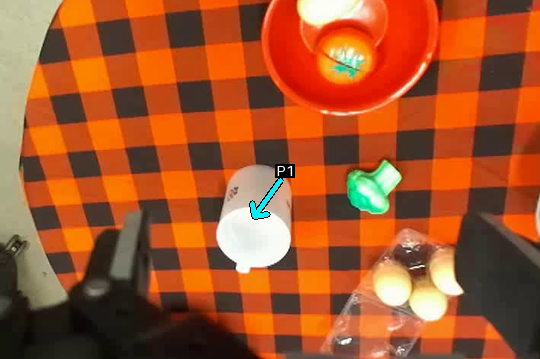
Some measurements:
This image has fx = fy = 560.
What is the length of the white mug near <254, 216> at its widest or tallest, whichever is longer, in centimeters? 13.0 centimetres
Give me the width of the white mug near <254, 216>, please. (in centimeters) 7.9 centimetres
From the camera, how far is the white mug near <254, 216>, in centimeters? 61.6 centimetres
